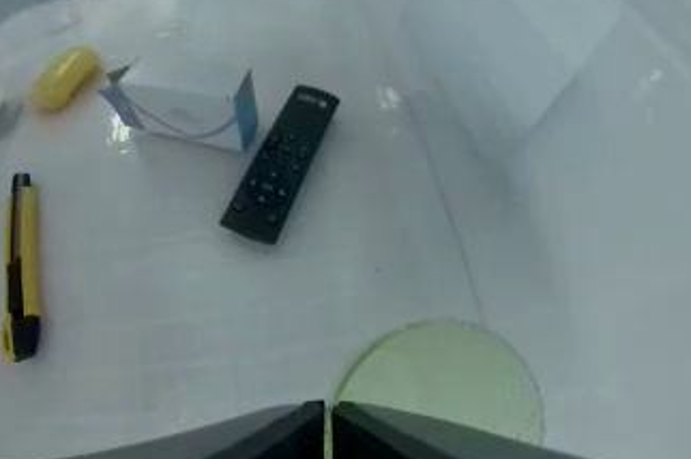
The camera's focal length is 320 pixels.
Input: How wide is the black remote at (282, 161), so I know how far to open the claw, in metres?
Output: 0.047 m
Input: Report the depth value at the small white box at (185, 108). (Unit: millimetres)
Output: 238 mm
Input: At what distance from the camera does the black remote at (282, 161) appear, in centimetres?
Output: 26.7 cm
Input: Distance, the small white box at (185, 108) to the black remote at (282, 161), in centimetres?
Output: 9.2 cm
